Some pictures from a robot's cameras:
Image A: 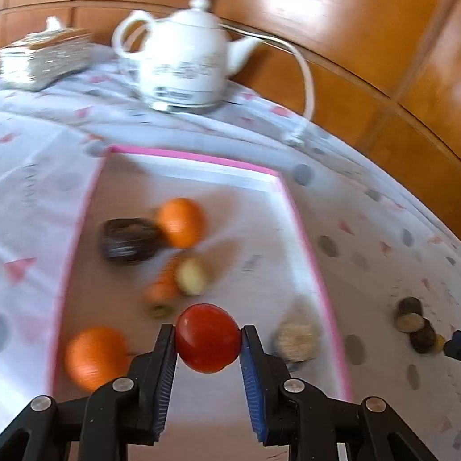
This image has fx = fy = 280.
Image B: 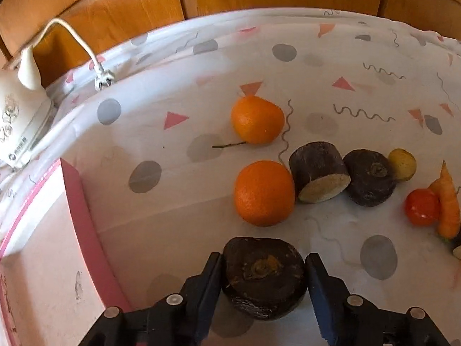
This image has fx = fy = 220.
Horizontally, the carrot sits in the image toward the right.
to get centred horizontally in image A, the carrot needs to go right.
